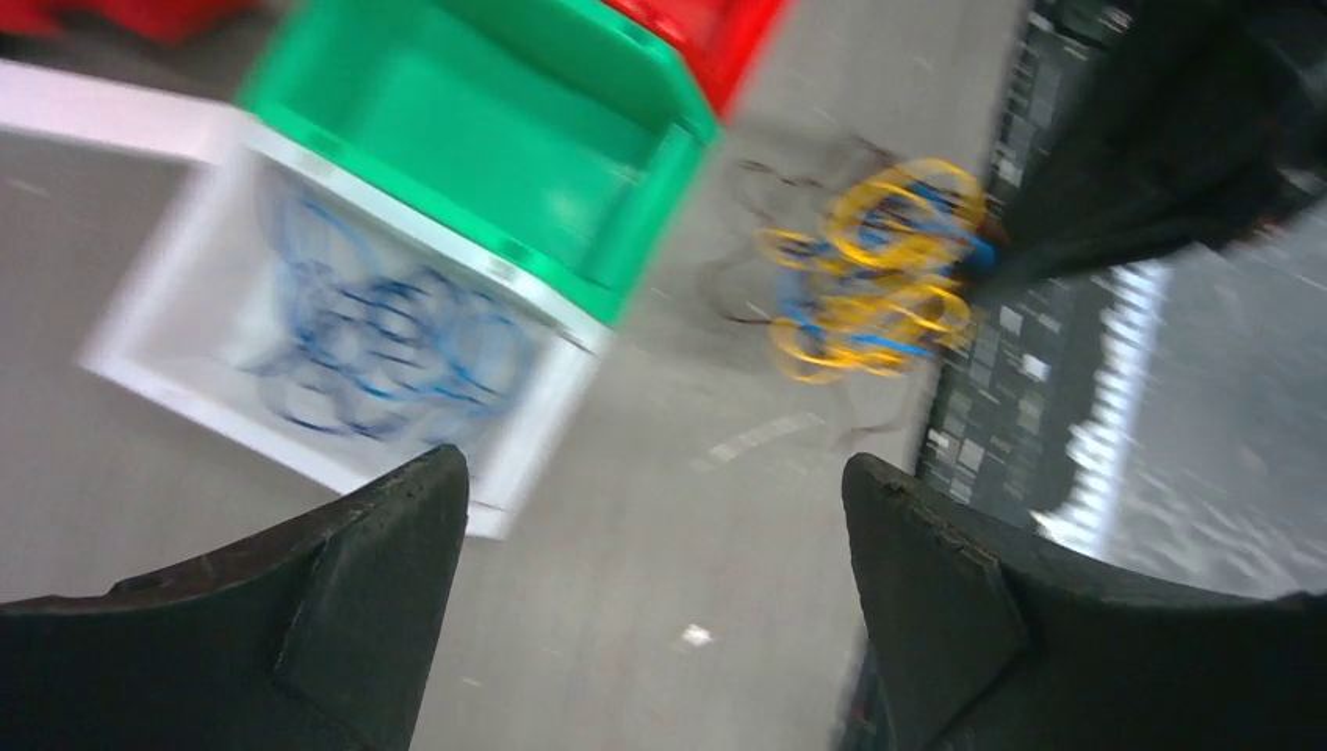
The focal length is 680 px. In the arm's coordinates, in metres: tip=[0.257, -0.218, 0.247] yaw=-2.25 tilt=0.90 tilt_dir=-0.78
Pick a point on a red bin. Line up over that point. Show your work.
Red bin: pixel (715, 30)
Where the gripper would land: (605, 421)
Error right in the image ≈ 0.056 m
Error up in the image ≈ 0.207 m
Image right, in the arm's axes = (cos(yaw), sin(yaw)) = (cos(-2.25), sin(-2.25)) = (-0.628, -0.778)
Image up, in the arm's axes = (-sin(yaw), cos(yaw)) = (0.778, -0.628)
Move = error right · image right + error up · image up = 0.056 · (-0.628, -0.778) + 0.207 · (0.778, -0.628) = (0.126, -0.174) m
New position = tip + move = (0.257, -0.218) + (0.126, -0.174) = (0.383, -0.392) m
Distance to move = √(0.126² + (-0.174)²) = 0.215 m
Lined up already (within 0.02 m)? 0.215 ≥ 0.02, so no
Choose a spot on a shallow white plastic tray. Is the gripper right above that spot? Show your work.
Shallow white plastic tray: pixel (187, 332)
Where the gripper would land: (605, 421)
Error right in the image ≈ -0.191 m
Error up in the image ≈ 0.042 m
Image right, in the arm's axes = (cos(yaw), sin(yaw)) = (cos(-2.25), sin(-2.25)) = (-0.628, -0.778)
Image up, in the arm's axes = (-sin(yaw), cos(yaw)) = (0.778, -0.628)
Move = error right · image right + error up · image up = -0.191 · (-0.628, -0.778) + 0.042 · (0.778, -0.628) = (0.153, 0.122) m
New position = tip + move = (0.257, -0.218) + (0.153, 0.122) = (0.410, -0.096) m
Distance to move = √(0.153² + 0.122²) = 0.196 m
Lined up (within 0.02 m)? 0.196 ≥ 0.02, so no
